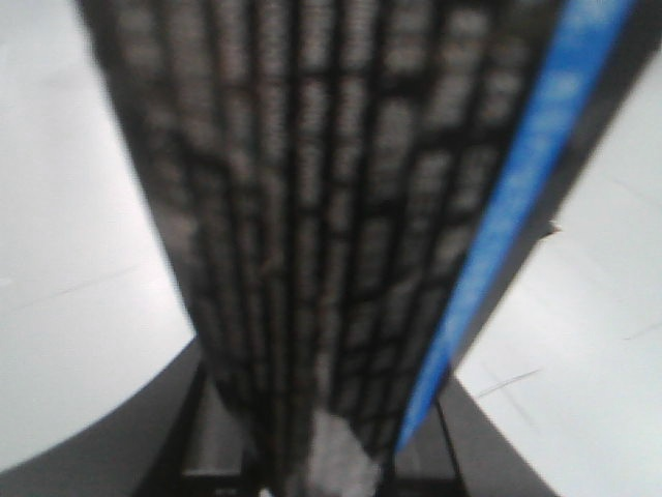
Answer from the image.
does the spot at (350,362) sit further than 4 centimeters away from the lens yes
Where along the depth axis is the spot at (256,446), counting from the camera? 6.9 centimeters
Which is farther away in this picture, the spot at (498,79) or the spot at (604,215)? the spot at (604,215)
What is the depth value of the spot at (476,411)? 8.2 centimeters
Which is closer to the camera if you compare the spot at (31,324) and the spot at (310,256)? the spot at (310,256)
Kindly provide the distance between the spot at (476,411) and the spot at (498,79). 6.1 centimeters
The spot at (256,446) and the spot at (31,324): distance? 112.0 centimeters
